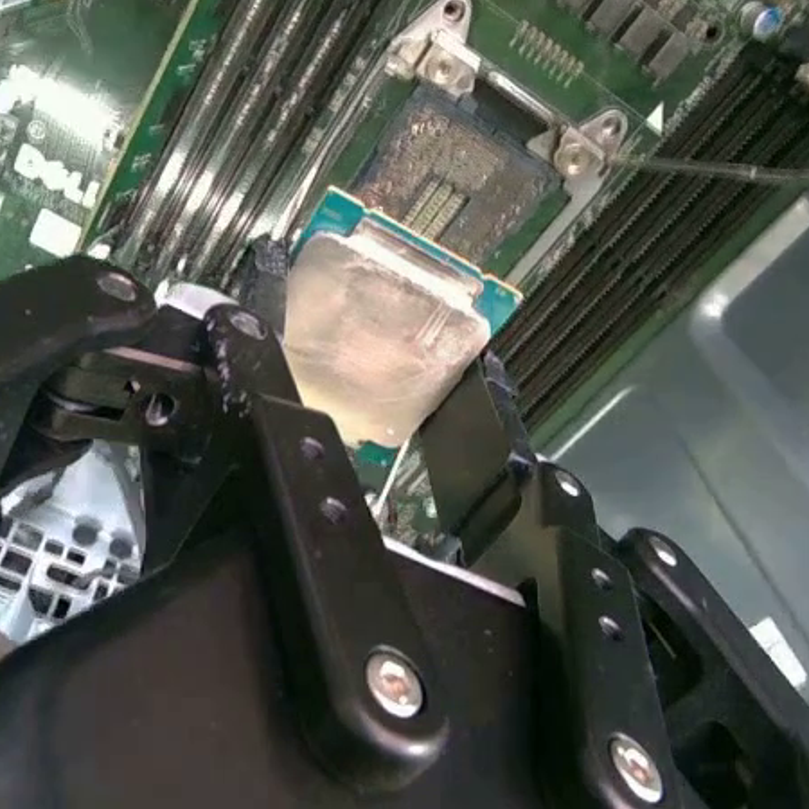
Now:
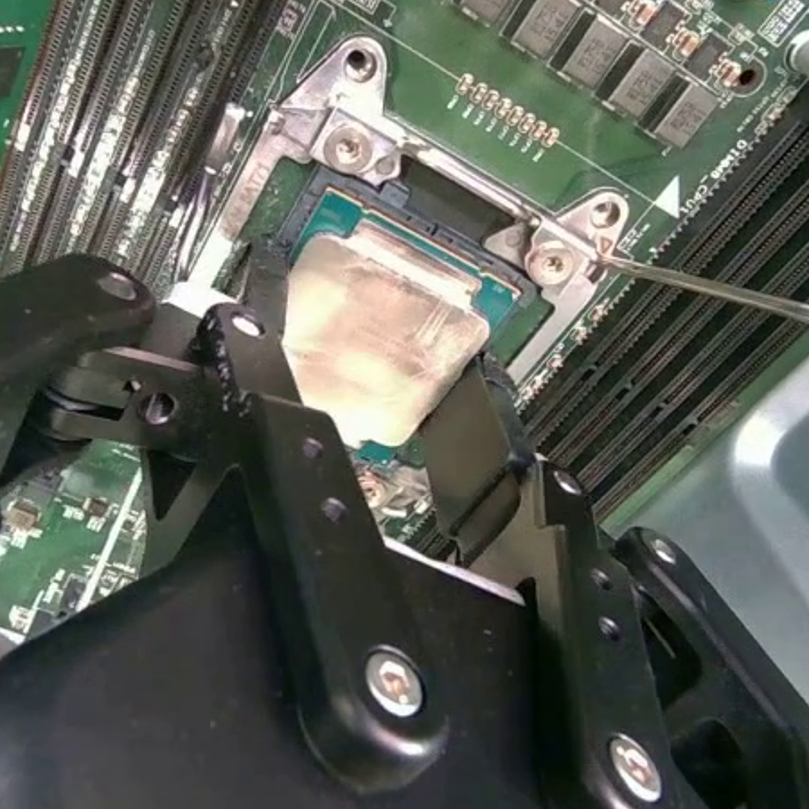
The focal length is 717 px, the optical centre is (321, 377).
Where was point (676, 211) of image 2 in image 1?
[661, 127]
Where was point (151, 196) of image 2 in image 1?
[296, 104]
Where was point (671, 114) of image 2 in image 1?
[660, 54]
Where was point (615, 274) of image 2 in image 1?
[616, 172]
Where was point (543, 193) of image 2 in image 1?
[570, 109]
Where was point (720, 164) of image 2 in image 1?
[692, 93]
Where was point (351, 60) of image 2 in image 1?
[448, 7]
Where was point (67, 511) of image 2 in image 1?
hidden
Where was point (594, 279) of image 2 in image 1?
[601, 175]
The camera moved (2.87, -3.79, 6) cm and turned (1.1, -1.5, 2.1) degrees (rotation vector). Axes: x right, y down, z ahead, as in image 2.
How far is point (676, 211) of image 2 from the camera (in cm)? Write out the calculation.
In image 1: (661, 127)
Lens distortion: small
With the camera's turn undone = (661, 127) rotated by (-1.1, 1.5, -2.1) degrees = (673, 127)
Shift in y = 127 - 211 = -84 px
Pixels from centre = 127 - 377 = -250 px
Depth = (focal length * move down - pixels from centre * move ahead) / shift = (717 * (-3.79) - (-250) * 6) / (-84) = (-2717.43 - (-1500)) / (-84) = -1217.43 / (-84) = 14.5 cm
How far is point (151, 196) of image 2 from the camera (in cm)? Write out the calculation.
In image 1: (296, 104)
Lens distortion: small
With the camera's turn undone = (296, 104) rotated by (-1.1, 1.5, -2.1) degrees = (305, 121)
Shift in x = 305 - 151 = 154 px
Pixels from centre = 305 - 321 = -16 px
Depth = (focal length * move right - pixels from centre * move ahead) / shift = (717 * 2.87 - (-16) * 6) / 154 = (2057.79 - (-96)) / 154 = 2153.79 / 154 = 14.0 cm
